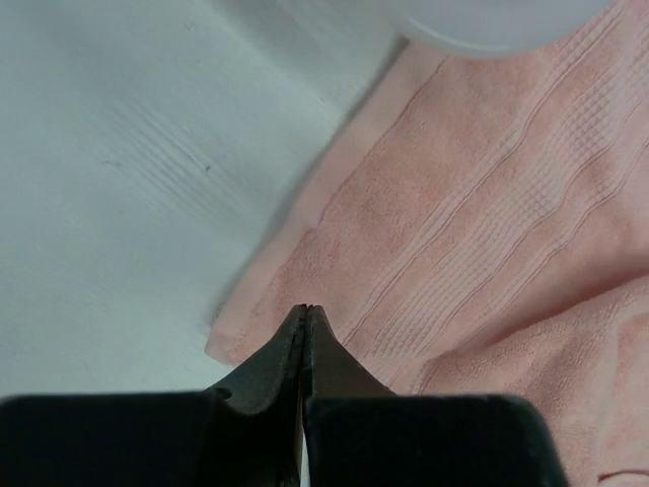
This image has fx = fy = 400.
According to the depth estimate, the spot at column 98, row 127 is 17.8 cm from the camera.
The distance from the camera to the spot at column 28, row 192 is 18.5 cm.
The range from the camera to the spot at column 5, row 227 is 18.9 cm.
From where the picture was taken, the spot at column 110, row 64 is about 17.0 cm away.
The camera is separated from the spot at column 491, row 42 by 8.8 cm.
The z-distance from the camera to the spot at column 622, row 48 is 18.8 cm.
